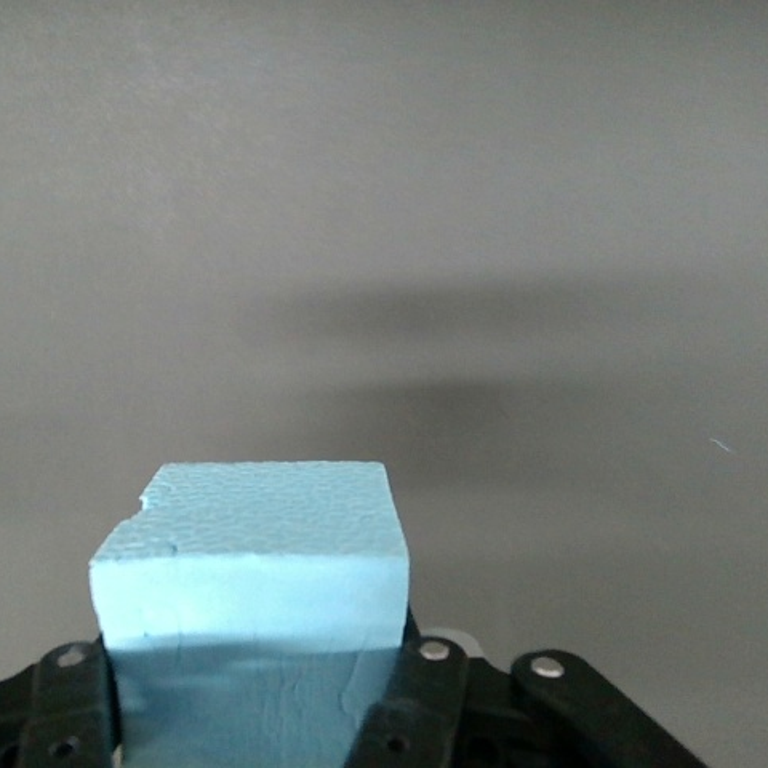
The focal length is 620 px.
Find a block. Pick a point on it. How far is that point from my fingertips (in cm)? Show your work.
Where the fingertips would meet: pixel (271, 625), depth ≈ 16.4 cm
Block: pixel (250, 596), depth ≈ 10.9 cm
Ahead = object depth − fingertip depth = 10.9 − 16.4 = -5.5 cm
Right of the fingertips ≈ 0.0 cm
Down from the fingertips ≈ -2.6 cm
Distance = √(ahead² + right² + down²) = √((-5.5)² + 0.0² + (-2.6)²) = 6.1 cm
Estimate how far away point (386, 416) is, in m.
0.387
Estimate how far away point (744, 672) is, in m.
0.446
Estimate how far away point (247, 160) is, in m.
0.342
